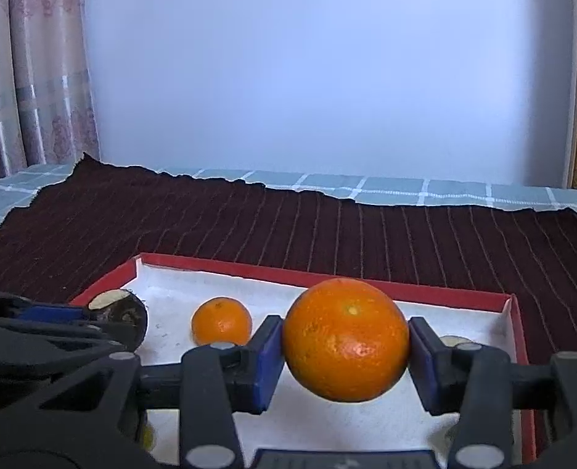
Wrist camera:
(1) Tell me if the surface at (88, 93) is beyond 190 centimeters from the camera. Return a boolean.
Solution: False
(2) Tell me if the surface at (169, 163) is beyond 55 centimeters from the camera. Return a boolean.
Solution: True
(3) Tell me if the surface at (499, 76) is beyond 90 centimeters from the camera. Return a boolean.
Solution: False
(4) Tell me if the surface at (301, 229) is beyond 80 centimeters from the camera. Return a boolean.
Solution: False
(5) Tell me if the surface at (558, 233) is beyond 74 centimeters from the camera. Return a boolean.
Solution: False
(6) Tell me if the surface at (409, 237) is beyond 60 centimeters from the camera. Return a boolean.
Solution: False
